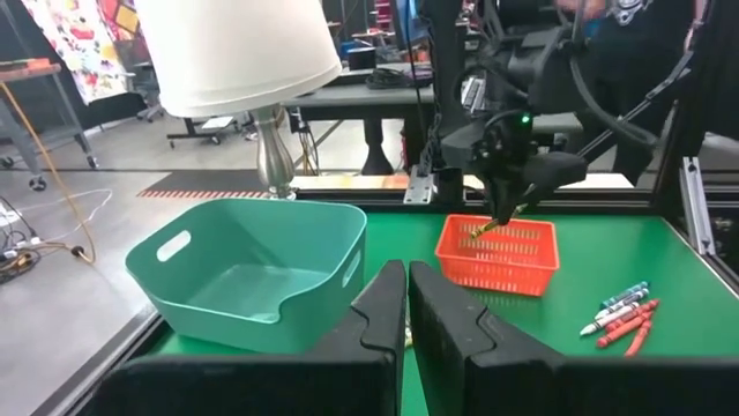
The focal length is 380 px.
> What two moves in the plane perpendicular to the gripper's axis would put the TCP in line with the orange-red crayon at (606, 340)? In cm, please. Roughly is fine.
25 to the right, 22 down
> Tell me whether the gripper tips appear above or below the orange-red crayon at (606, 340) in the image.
above
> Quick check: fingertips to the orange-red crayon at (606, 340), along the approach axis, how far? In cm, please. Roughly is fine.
24
